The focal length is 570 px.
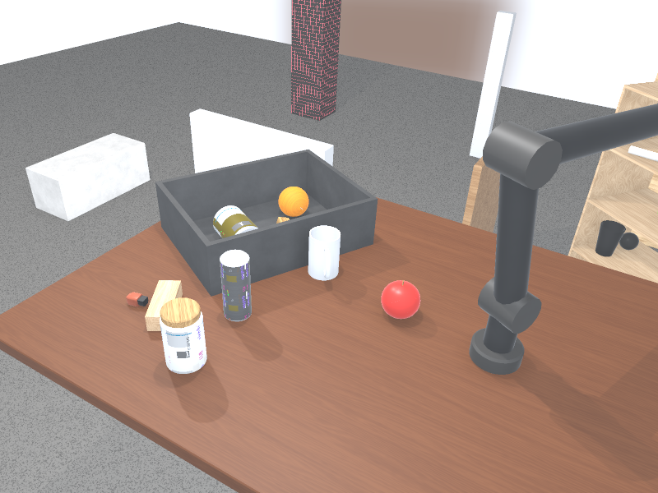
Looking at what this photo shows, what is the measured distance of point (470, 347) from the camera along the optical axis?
1020 millimetres

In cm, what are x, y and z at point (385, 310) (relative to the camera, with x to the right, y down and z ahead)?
(10.8, 12.2, 109.2)

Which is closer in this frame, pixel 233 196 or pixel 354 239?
pixel 354 239

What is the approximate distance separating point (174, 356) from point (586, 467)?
656 millimetres

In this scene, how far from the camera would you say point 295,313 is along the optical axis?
1108 millimetres

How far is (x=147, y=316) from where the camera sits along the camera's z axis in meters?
1.031

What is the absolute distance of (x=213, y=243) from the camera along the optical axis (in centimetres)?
108.4

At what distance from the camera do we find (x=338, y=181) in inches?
53.62

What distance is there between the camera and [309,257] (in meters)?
1.193

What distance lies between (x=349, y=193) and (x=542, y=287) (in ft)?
1.545

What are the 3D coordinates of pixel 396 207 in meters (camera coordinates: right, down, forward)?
(0.173, -0.101, 1.479)

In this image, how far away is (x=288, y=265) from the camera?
1214 millimetres

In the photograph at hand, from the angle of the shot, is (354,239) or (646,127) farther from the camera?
(354,239)

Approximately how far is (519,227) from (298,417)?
44.4 centimetres

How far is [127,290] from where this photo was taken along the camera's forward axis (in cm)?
114.5

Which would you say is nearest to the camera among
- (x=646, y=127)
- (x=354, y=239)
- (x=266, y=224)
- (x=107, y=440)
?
(x=646, y=127)

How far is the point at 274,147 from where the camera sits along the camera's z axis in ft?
8.218

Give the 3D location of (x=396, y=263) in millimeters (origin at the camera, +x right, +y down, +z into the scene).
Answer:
(148, 37, 1266)

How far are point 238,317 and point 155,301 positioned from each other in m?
0.159

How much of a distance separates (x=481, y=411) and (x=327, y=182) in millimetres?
690

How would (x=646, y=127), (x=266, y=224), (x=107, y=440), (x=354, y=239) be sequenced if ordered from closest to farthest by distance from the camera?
(x=646, y=127) → (x=354, y=239) → (x=266, y=224) → (x=107, y=440)

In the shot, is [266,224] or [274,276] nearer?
[274,276]

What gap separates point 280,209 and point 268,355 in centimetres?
51.3
